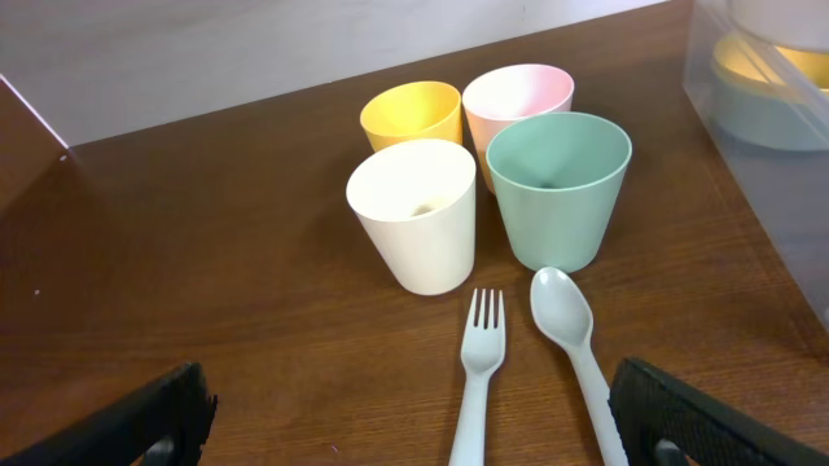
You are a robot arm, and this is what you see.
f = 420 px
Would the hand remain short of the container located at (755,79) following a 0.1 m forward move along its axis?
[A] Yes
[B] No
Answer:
[A]
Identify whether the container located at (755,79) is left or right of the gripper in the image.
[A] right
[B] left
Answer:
[A]
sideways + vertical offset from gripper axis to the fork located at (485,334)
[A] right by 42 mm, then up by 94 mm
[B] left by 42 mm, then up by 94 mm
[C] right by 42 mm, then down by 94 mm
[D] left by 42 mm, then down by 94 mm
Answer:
[C]
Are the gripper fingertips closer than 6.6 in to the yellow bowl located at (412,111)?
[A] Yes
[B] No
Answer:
[B]
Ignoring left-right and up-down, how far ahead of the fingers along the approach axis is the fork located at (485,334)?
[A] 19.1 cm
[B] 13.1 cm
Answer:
[B]
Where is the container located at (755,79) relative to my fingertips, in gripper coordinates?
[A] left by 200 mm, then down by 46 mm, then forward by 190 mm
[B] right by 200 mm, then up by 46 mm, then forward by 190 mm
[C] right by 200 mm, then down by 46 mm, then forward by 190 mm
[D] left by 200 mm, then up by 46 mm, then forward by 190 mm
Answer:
[B]
